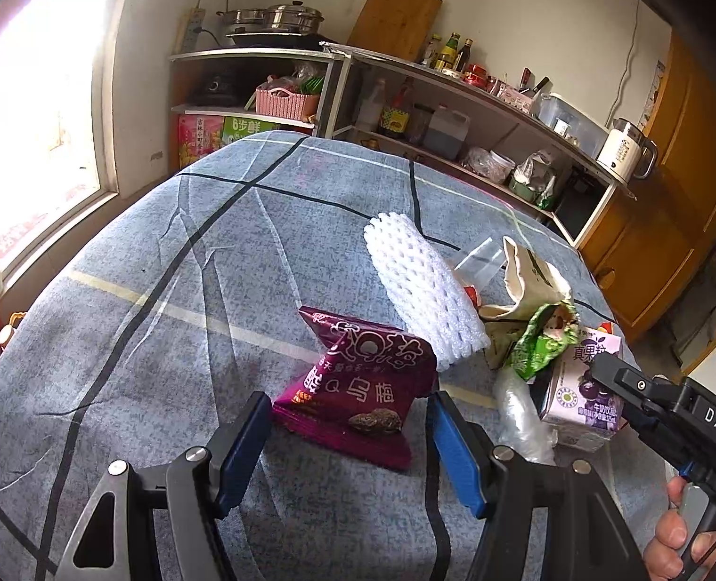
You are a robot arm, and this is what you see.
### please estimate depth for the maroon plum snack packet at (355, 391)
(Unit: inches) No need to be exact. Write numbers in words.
Four inches

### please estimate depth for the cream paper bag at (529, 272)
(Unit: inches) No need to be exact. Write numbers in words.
Seven inches

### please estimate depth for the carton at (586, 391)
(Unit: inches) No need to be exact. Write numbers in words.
Five inches

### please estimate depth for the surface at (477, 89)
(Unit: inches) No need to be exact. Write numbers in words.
Twenty-six inches

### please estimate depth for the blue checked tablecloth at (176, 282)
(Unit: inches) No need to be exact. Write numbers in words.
Six inches

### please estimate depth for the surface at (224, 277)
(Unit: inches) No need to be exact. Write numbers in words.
Six inches

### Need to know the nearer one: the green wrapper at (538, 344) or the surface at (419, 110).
The green wrapper at (538, 344)

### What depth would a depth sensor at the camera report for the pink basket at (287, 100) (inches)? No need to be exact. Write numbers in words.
Thirty-two inches

